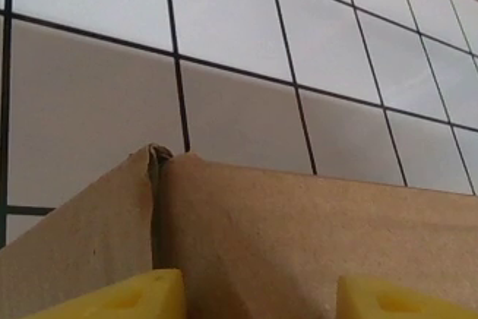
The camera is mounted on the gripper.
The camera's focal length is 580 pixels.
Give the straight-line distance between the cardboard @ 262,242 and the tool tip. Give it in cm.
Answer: Close to 1.1 centimetres.
